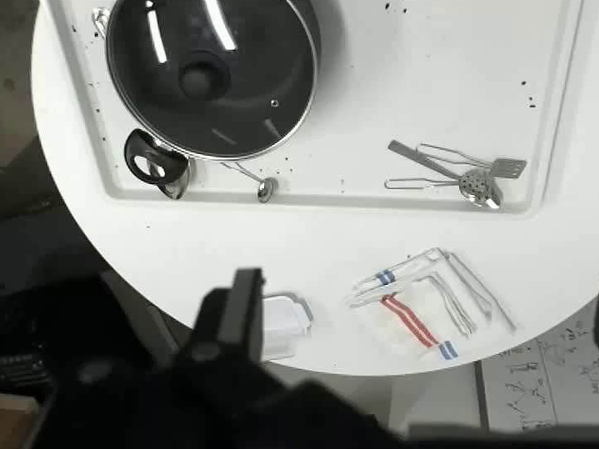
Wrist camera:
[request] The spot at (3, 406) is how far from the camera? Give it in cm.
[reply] ~161.0 cm
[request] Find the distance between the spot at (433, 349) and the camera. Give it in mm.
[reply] ~1051 mm
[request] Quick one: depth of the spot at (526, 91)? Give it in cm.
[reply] ~75.3 cm
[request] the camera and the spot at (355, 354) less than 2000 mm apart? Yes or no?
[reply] yes
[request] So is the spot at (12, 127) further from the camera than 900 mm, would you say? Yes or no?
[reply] yes
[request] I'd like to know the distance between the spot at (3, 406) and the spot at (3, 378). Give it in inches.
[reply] ~3.3 in
